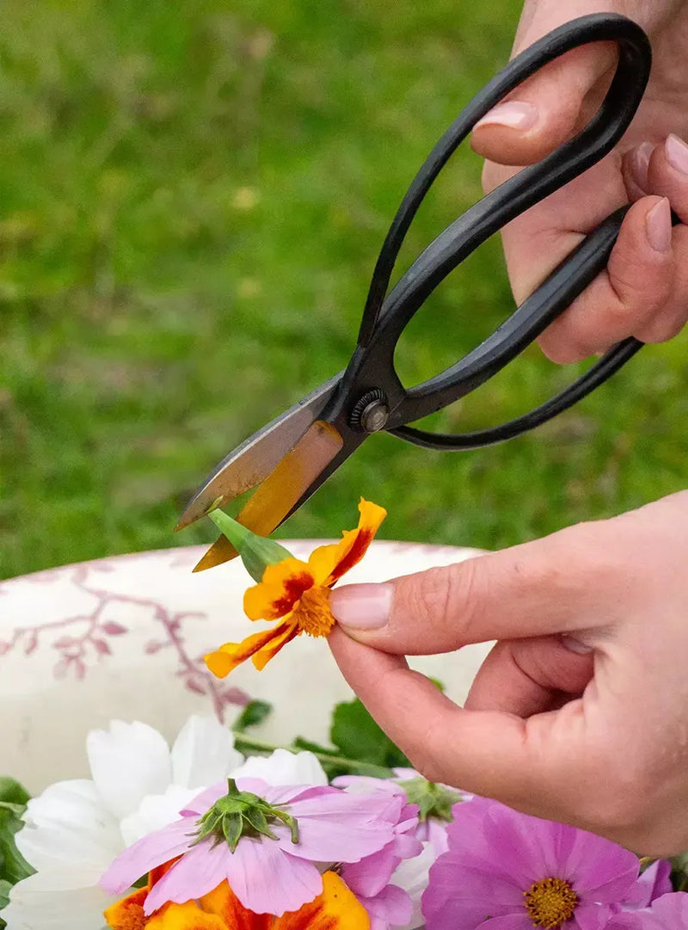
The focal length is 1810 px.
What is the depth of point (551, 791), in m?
0.392
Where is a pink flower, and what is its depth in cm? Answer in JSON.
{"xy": [260, 842], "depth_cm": 40.1}
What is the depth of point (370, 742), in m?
0.501
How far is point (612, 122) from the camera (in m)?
0.480
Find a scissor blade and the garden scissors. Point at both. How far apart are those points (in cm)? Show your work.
Scissor blade: at (259, 454), depth: about 44.0 cm
Garden scissors: at (390, 311), depth: about 45.1 cm
Difference in the image plane: about 4.8 cm
Depth difference = 45.1 - 44.0 = 1.1 cm
Distance = sqrt(difference in the image plane^2 + depth difference^2) = sqrt(4.8^2 + 1.1^2) = 4.9 cm
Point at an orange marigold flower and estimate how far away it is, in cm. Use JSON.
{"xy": [297, 596], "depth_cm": 39.7}
